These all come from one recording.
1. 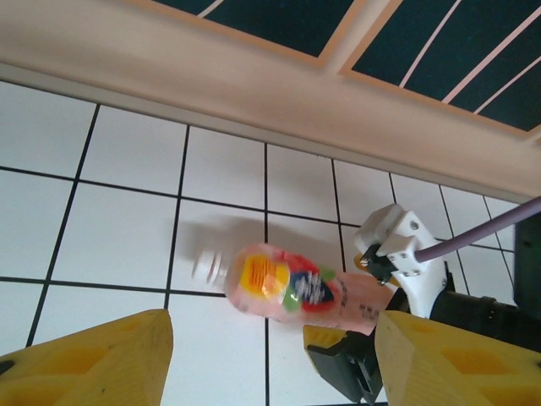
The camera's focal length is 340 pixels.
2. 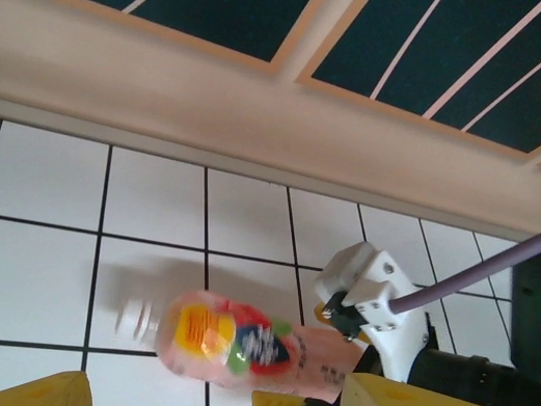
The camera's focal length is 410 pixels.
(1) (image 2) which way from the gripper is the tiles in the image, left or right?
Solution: Left.
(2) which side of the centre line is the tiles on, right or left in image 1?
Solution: Left.
